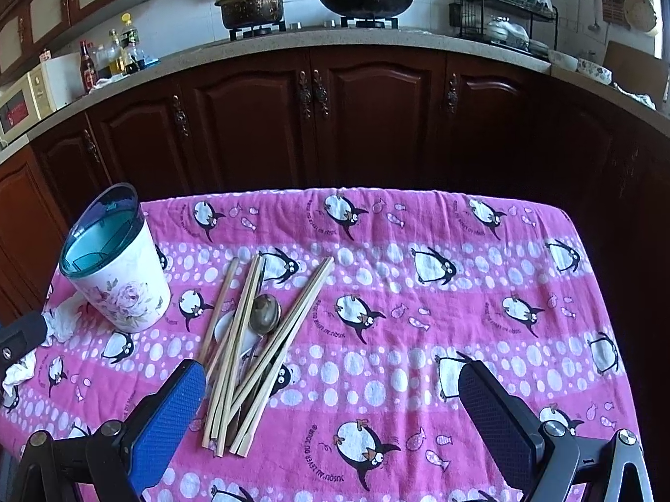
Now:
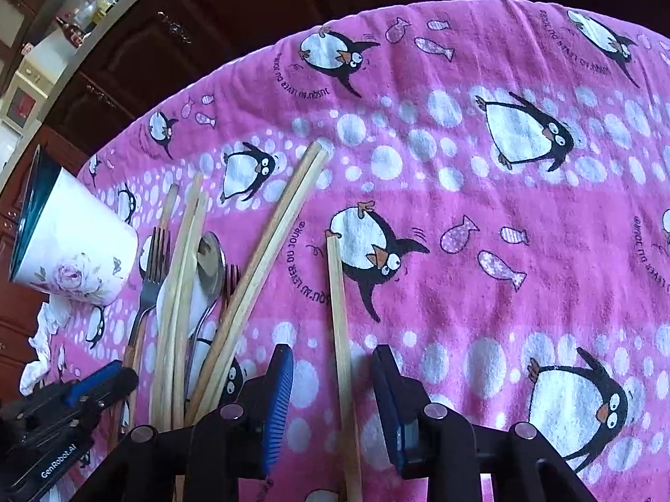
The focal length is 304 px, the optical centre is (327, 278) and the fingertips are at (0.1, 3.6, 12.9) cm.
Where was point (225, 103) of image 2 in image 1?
[267, 218]
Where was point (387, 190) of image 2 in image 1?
[365, 289]
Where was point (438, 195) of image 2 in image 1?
[389, 294]
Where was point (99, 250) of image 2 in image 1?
[154, 286]
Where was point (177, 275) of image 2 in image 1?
[241, 315]
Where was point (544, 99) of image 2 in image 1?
[444, 250]
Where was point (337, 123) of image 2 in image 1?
[338, 251]
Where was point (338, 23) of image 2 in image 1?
[348, 192]
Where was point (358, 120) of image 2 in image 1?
[350, 252]
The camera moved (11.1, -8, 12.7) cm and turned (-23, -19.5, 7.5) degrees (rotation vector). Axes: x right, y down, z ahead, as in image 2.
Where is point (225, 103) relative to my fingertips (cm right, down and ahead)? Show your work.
Same point in image 1: (267, 218)
Lens distortion: too large to triangulate
Estimated depth ≈ 21.0 cm
Right of the camera ≈ -8.4 cm
Down from the camera ≈ -14.5 cm
From the fingertips = (right, down, depth) − fingertips = (-8.4, -14.5, 21.0) − (0.1, 3.6, 12.9) = (-8.5, -18.1, 8.1) cm
If I closed now, would that point be between the fingertips? no
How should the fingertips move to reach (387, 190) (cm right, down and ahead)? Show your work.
Same point in image 1: (365, 289)
Lens distortion: small
Corrected for the turn = (365, 289) rotated by (23, 19.5, -7.5) degrees = (481, 140)
Shift in x = 481 − 387 = 94 px
Pixels from centre = 481 − 327 = 154 px
Depth = (focal length × move right − pixels from centre × move ahead) / shift = (304 × 11.1 − 154 × 12.7) / 94 = (3374.4 − 1955.8) / 94 = 1418.6 / 94 = 15.1 cm
Right of the camera ≈ 3.1 cm
Down from the camera ≈ -4.6 cm
From the fingertips = (right, down, depth) − fingertips = (3.1, -4.6, 15.1) − (0.1, 3.6, 12.9) = (3.0, -8.2, 2.2) cm
If I closed now, would that point be between the fingertips? no
